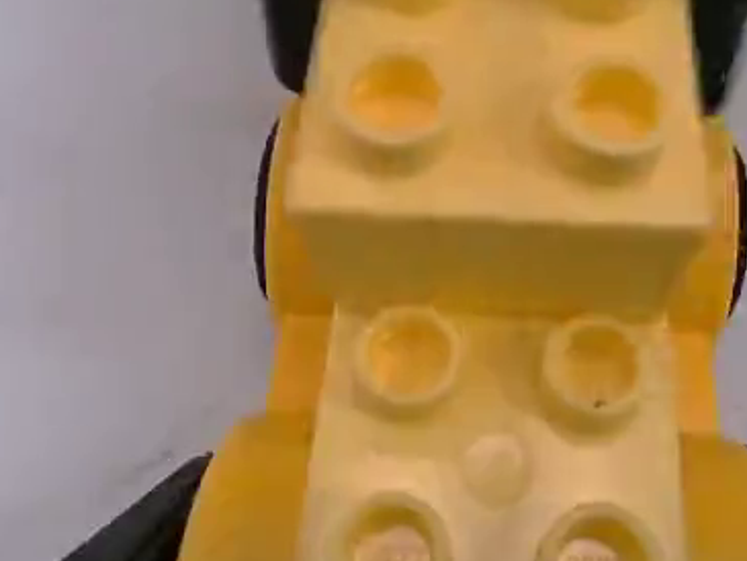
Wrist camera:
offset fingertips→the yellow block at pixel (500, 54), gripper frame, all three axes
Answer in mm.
1 mm right / 54 mm up / 2 mm back
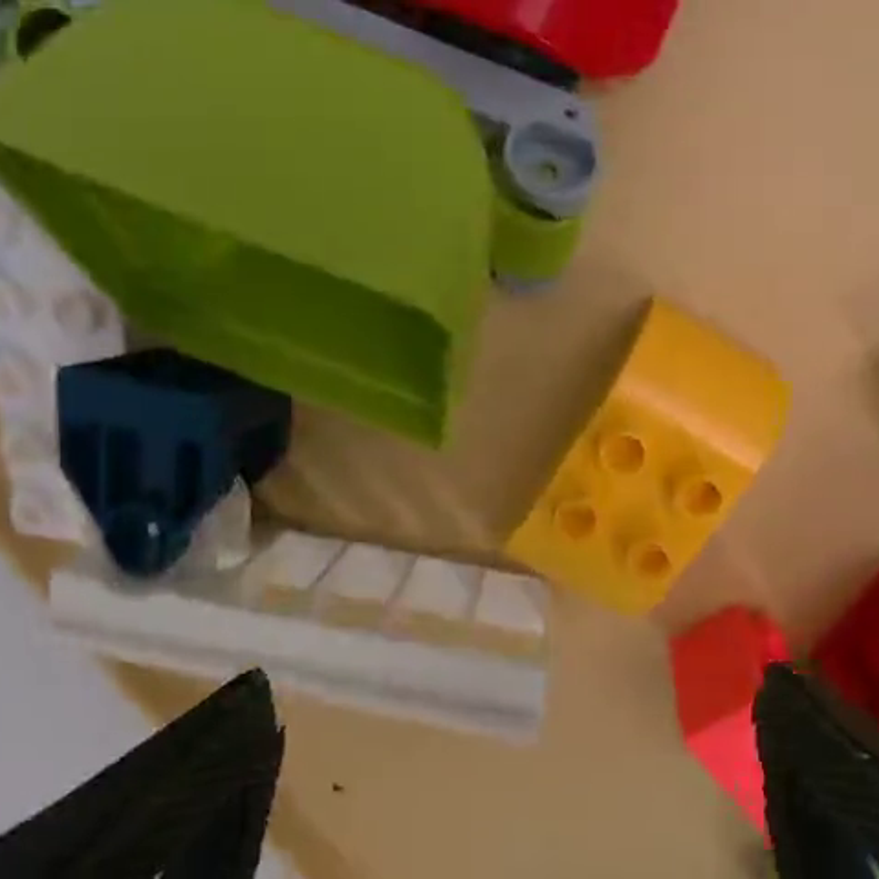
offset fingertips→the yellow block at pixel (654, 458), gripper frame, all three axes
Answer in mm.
25 mm right / 13 mm up / 47 mm forward
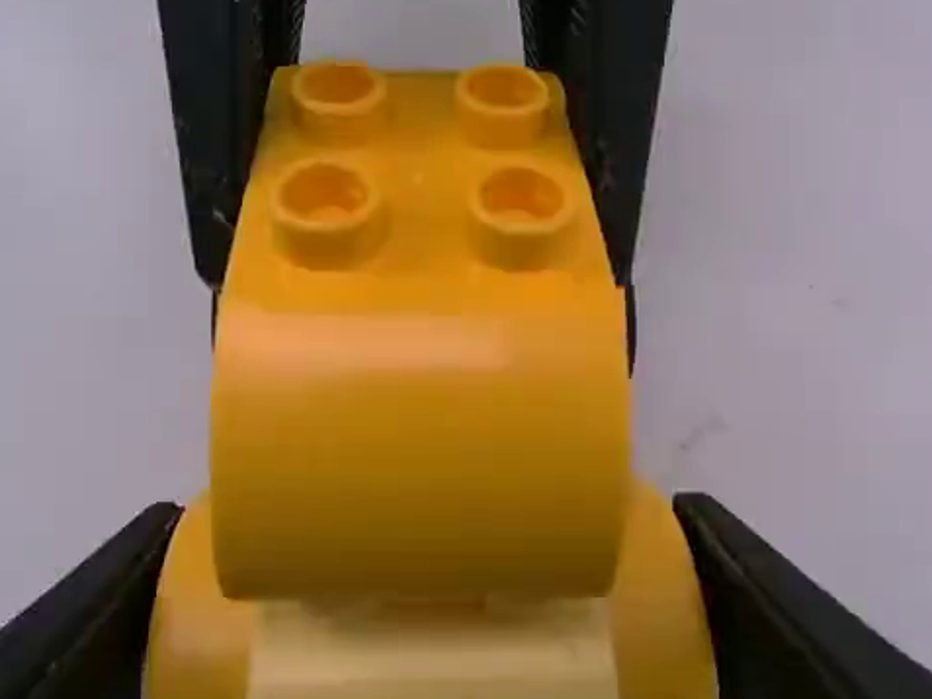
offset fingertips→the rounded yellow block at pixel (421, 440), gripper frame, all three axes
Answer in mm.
1 mm left / 35 mm up / 24 mm back
